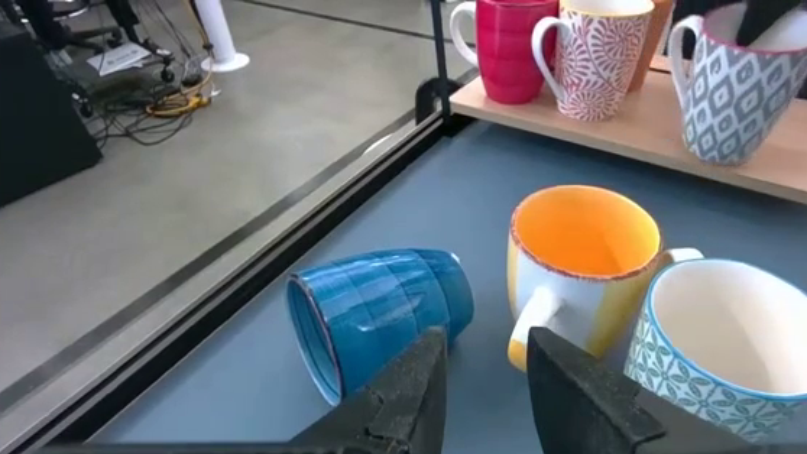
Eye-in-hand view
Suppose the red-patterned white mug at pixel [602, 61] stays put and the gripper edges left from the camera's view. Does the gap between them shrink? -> no
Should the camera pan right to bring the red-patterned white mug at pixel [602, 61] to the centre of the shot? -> yes
